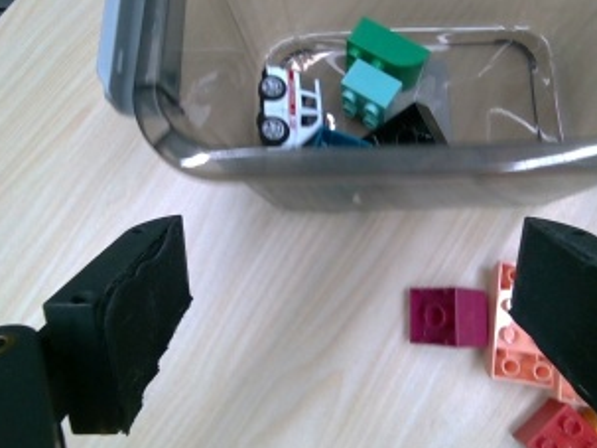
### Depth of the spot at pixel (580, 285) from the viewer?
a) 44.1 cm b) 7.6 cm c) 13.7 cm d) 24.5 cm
b)

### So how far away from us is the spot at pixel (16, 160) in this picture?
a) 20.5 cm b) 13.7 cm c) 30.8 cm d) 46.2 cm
c)

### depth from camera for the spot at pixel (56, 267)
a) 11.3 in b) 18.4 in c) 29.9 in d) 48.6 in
a)

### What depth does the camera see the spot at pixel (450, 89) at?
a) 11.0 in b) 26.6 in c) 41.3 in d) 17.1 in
a)

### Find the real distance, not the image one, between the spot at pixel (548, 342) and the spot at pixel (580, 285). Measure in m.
0.016 m

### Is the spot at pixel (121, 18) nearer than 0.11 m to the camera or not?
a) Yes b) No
b)

